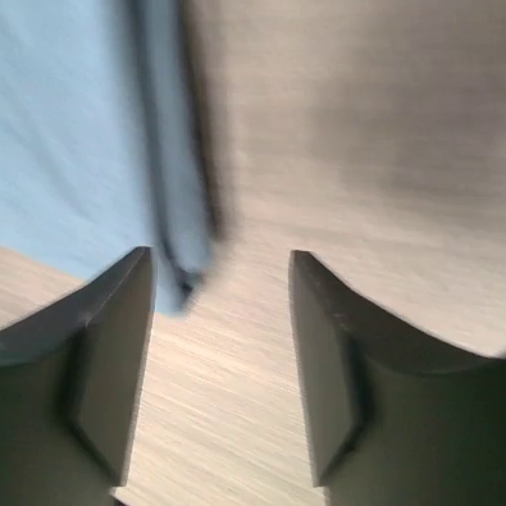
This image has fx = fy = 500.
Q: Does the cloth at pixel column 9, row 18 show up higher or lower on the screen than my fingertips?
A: higher
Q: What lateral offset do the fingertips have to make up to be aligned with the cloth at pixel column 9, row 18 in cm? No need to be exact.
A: left by 8
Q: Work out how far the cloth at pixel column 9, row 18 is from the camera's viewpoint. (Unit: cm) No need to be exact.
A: 19
